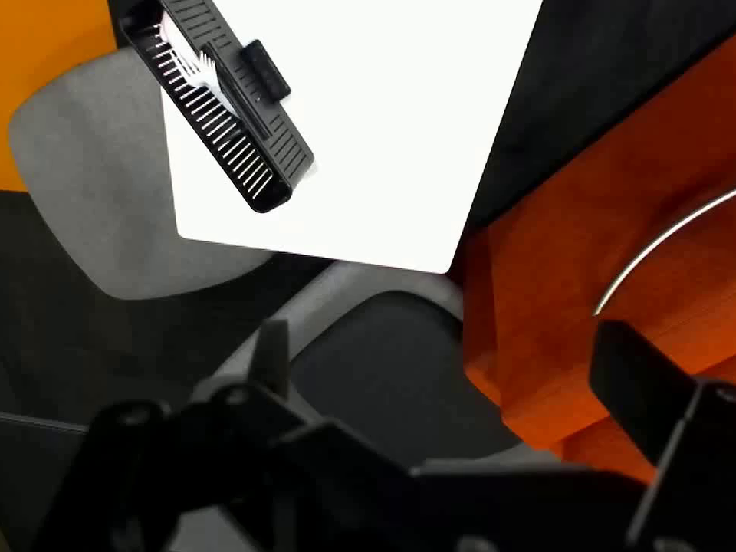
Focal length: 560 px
spatial distance the spot at <428, 255> to the white table at <404, 130> (centimeters): 18.4
foreground pick, the spot at <629, 278> vs the spot at <304, 293>: spot at <629, 278>
the spot at <617, 296> depth value (centimeters): 79.8
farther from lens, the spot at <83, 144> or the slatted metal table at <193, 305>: Not visible
